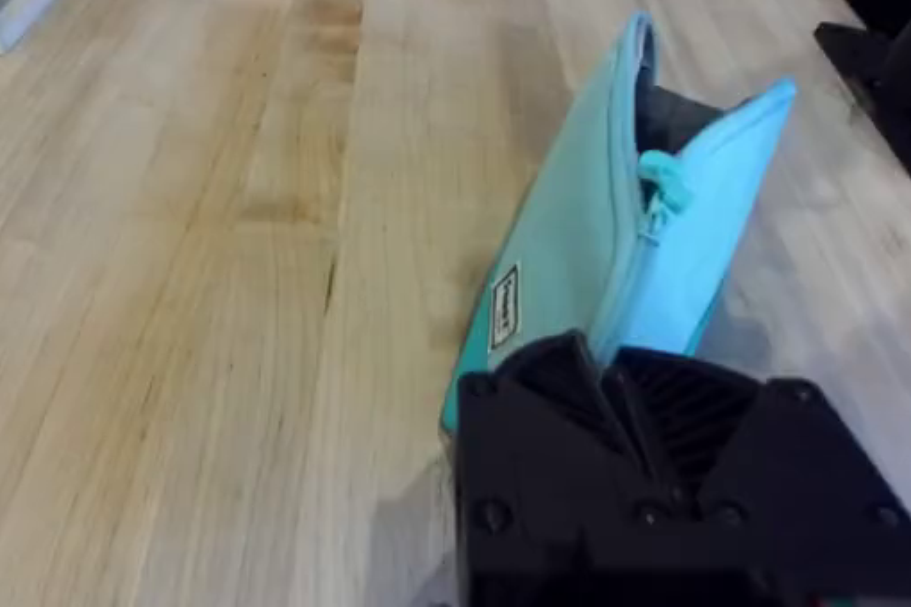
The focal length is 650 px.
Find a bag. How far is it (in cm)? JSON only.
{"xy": [608, 270], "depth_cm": 21.1}
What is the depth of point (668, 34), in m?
0.51
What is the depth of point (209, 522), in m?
0.22
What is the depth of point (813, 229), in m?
0.39
